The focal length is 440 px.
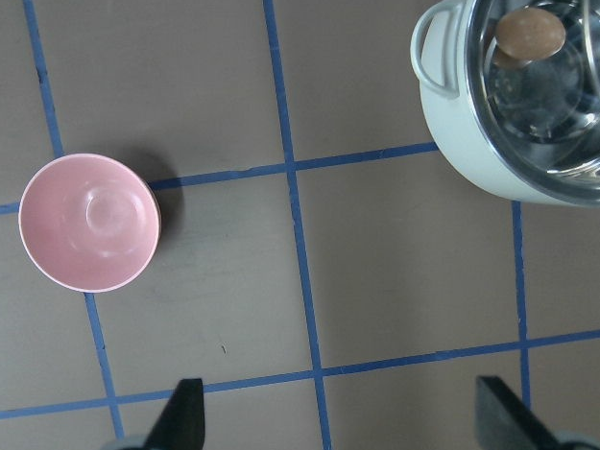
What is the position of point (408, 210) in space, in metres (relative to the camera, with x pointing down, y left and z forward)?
(-0.016, -0.118, 0.484)

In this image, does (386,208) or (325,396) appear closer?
(386,208)

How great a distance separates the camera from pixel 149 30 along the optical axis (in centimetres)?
45.3

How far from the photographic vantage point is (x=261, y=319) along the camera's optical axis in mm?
502

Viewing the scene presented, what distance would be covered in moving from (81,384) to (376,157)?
0.42 metres

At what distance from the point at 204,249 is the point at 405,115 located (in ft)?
0.85

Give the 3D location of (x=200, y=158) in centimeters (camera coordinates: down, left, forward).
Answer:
(-7.1, 10.6, 47.4)

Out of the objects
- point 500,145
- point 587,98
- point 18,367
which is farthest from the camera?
point 18,367

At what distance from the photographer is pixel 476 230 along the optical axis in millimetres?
488

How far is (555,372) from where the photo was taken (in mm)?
514

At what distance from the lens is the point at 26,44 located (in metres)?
0.46

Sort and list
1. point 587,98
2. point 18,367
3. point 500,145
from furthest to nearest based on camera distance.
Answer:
point 18,367, point 587,98, point 500,145

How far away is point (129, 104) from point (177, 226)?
13.7cm

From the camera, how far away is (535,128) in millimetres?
437

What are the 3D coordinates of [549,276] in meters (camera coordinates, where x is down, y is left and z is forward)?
(0.058, -0.281, 0.496)

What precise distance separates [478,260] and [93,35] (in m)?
0.47

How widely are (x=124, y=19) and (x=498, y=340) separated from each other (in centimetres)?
53.4

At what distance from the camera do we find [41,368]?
510mm

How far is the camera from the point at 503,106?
43.5cm

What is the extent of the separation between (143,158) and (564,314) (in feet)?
1.64

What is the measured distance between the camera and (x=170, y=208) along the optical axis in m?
0.48

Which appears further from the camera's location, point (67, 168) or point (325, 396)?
point (325, 396)
